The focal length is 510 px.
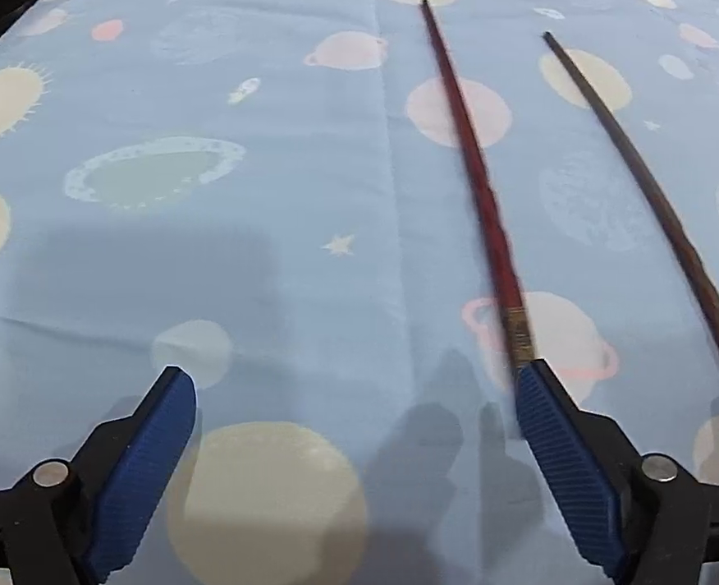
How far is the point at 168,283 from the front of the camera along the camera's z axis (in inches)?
6.22

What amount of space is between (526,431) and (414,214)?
0.089 m

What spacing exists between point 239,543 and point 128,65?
0.224 meters

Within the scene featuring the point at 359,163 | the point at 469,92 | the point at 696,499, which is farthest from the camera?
the point at 469,92

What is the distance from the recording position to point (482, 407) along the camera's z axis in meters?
0.141

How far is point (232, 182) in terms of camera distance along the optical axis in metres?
0.181

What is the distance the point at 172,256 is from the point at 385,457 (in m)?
0.095

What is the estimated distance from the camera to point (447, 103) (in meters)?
0.209

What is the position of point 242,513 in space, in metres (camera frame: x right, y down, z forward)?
(-0.031, 0.060, 0.123)

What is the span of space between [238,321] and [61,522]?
93mm

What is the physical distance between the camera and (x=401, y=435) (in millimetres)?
137

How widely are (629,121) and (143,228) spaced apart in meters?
0.222

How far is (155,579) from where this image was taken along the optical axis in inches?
4.38

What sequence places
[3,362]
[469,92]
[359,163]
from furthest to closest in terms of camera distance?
[469,92], [359,163], [3,362]

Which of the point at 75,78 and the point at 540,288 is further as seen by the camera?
the point at 75,78

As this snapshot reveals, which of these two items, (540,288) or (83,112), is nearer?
(540,288)

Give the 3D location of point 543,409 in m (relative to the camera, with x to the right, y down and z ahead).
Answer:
(0.040, 0.027, 0.104)

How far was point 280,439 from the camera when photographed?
0.135 m

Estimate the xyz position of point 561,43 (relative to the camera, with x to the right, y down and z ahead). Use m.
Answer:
(0.116, -0.137, 0.244)

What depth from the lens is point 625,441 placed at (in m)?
0.085

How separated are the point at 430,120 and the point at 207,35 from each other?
13.2 cm

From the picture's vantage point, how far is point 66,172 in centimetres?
18.2

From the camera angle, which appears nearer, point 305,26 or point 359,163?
point 359,163
